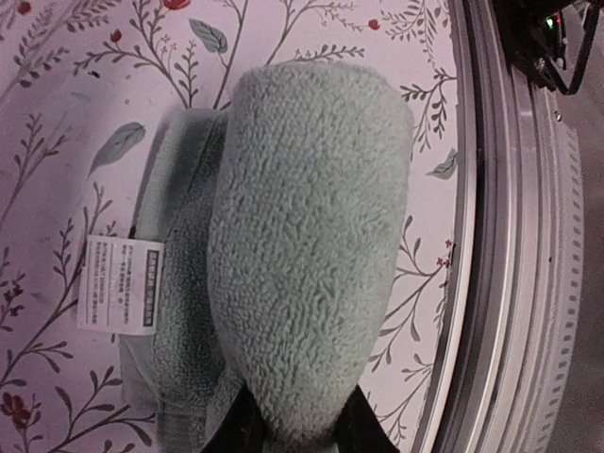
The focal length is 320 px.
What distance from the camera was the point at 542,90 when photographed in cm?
20.2

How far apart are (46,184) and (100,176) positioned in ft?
0.075

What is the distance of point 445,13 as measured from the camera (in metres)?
0.173

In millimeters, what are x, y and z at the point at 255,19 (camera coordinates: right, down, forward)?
(-20, -93, 127)

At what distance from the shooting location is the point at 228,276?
0.251 feet

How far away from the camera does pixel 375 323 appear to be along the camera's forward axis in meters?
0.078

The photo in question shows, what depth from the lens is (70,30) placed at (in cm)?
9.8

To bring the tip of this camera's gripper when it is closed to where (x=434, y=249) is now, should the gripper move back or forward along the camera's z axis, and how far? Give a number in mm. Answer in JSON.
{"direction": "forward", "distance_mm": 51}

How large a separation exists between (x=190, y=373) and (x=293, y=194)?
0.257 ft

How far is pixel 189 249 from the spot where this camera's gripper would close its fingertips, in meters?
0.059

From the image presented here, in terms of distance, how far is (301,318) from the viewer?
0.236 ft

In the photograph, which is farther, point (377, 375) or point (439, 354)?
point (439, 354)

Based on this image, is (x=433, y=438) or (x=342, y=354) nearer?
(x=342, y=354)

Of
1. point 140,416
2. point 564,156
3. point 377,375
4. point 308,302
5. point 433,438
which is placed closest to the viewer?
point 308,302

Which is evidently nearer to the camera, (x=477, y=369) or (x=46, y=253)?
(x=46, y=253)

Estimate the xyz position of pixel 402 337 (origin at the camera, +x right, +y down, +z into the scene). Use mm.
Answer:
(47, 52, 134)

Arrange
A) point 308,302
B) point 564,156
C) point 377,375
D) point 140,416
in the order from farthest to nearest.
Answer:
point 564,156, point 377,375, point 140,416, point 308,302

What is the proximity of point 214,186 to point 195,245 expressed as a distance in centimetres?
2.3

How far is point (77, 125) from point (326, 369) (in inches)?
4.69

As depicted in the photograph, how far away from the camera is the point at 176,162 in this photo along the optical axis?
110 mm

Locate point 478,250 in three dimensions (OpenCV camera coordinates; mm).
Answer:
(111, 18, 178)

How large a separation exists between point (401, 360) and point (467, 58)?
188 millimetres

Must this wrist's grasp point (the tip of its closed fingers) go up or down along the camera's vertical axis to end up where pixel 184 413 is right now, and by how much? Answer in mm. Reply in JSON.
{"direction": "down", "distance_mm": 21}

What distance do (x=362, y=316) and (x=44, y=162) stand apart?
121 millimetres

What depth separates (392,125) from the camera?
0.076 m

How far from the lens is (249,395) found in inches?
2.95

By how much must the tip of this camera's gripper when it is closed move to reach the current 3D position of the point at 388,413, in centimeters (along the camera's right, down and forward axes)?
(4.1, 3.8, 3.5)
